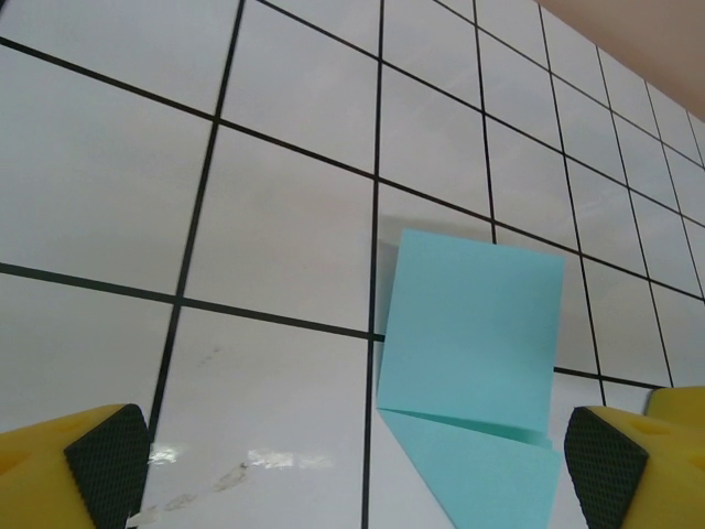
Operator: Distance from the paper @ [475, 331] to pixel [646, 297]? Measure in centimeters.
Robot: Approx. 24.8 centimeters
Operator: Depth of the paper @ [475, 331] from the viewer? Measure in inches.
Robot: Approx. 9.5 inches
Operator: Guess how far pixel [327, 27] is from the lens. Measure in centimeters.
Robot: Approx. 29.5 centimeters
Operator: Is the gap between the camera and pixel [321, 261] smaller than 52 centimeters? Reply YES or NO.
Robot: YES
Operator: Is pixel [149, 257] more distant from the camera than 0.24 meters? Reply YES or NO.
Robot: NO
